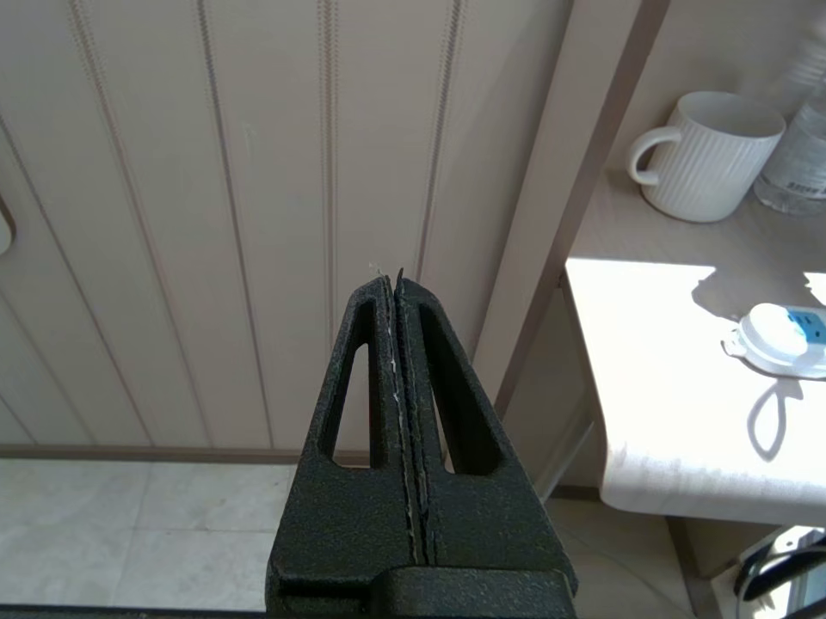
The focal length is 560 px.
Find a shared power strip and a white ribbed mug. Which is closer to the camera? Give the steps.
Shared power strip: pixel (806, 342), depth ≈ 40.4 cm
White ribbed mug: pixel (718, 138), depth ≈ 48.2 cm
Comparison: 40.4 < 48.2
Answer: shared power strip
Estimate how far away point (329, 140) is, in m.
0.622
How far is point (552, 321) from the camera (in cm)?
55.7
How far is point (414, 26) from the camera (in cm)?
53.4
